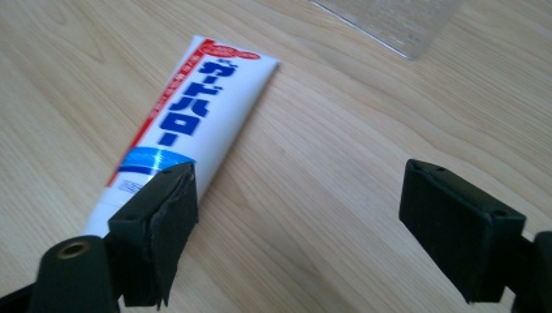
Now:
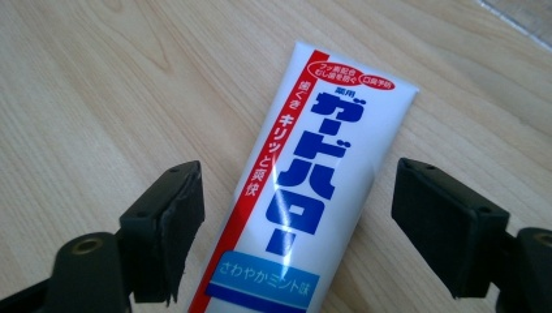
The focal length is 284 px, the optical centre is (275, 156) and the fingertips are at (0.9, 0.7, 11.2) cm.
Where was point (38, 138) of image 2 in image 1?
out of view
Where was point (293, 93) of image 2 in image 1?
[187, 62]
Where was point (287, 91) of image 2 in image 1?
[182, 62]
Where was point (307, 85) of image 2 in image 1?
[197, 57]
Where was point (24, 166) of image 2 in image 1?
out of view
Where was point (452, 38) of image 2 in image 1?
[305, 30]
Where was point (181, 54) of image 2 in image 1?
[112, 50]
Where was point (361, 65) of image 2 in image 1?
[238, 47]
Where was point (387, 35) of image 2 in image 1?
[260, 30]
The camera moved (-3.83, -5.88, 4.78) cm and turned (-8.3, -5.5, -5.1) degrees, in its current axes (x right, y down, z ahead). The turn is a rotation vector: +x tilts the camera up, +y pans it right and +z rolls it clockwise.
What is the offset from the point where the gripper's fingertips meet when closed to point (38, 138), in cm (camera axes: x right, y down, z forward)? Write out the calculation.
In image 1: out of view, so can't triangulate
Depth ≈ 13.5 cm
Right of the camera = (x − centre x) × depth ÷ focal length = (38 − 275) × 13.5 ÷ 284 = -11.3 cm
Down from the camera = (y − centre y) × depth ÷ focal length = (138 − 156) × 13.5 ÷ 284 = -0.9 cm
Offset = (right, down, depth) − fingertips = (-11.3, -0.9, 13.5) − (0.9, 0.7, 11.2) = (-12.2, -1.6, 2.3) cm
Between the fingers? no
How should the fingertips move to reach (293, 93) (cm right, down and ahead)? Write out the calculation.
In image 1: (187, 62)
Lens distortion: small
Without the rotation = (187, 62) rotated by (8.3, 5.5, 5.1) degrees = (222, 10)
Shift in y = 10 − 93 = -83 px
Pixels from centre = 10 − 156 = -146 px
Depth = (focal length × move down − pixels from centre × move ahead) ÷ shift = (284 × (-5.88) − (-146) × 4.78) ÷ (-83) = (-1669.92 − (-697.88)) ÷ (-83) = -972.04 ÷ (-83) = 11.7 cm
Right of the camera = (x − centre x) × depth ÷ focal length = (293 − 275) × 11.7 ÷ 284 = 0.7 cm
Down from the camera = (y − centre y) × depth ÷ focal length = (93 − 156) × 11.7 ÷ 284 = -2.6 cm
Offset = (right, down, depth) − fingertips = (0.7, -2.6, 11.7) − (0.9, 0.7, 11.2) = (-0.2, -3.3, 0.5) cm
Between the fingers? no
